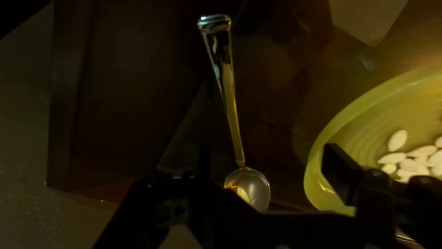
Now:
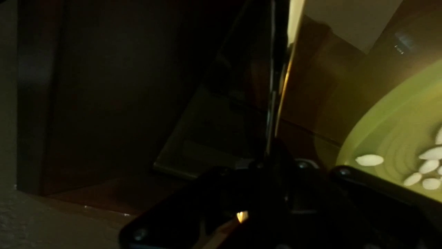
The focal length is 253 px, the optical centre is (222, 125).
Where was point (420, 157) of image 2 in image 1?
[378, 161]
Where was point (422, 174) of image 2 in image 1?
[385, 174]
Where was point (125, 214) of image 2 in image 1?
hidden
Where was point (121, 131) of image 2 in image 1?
[129, 141]
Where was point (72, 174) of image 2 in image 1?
[91, 174]
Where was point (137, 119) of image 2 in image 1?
[141, 133]
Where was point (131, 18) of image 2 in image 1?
[133, 64]
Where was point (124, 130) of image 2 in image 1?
[131, 141]
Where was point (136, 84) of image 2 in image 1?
[139, 108]
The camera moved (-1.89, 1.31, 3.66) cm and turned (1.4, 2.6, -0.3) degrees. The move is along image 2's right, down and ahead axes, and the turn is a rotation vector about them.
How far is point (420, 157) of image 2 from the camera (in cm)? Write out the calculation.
In image 1: (378, 161)
Lens distortion: small
With the camera's turn undone = (378, 161) rotated by (-1.4, -2.6, 0.3) degrees = (363, 167)
Disparity in x = 363 - 420 = -57 px
Pixels from centre = 363 - 222 = 141 px
Depth = (focal length * move right - pixels from centre * move ahead) / disparity = (253 * (-1.89) - 141 * 3.66) / (-57) = (-478.17 - 516.06) / (-57) = -994.23 / (-57) = 17.4 cm
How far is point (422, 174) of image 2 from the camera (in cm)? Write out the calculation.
In image 1: (385, 174)
Lens distortion: small
With the camera's turn undone = (385, 174) rotated by (-1.4, -2.6, 0.3) degrees = (370, 180)
Disparity in x = 370 - 422 = -52 px
Pixels from centre = 370 - 222 = 148 px
Depth = (focal length * move right - pixels from centre * move ahead) / disparity = (253 * (-1.89) - 148 * 3.66) / (-52) = (-478.17 - 541.68) / (-52) = -1019.85 / (-52) = 19.6 cm
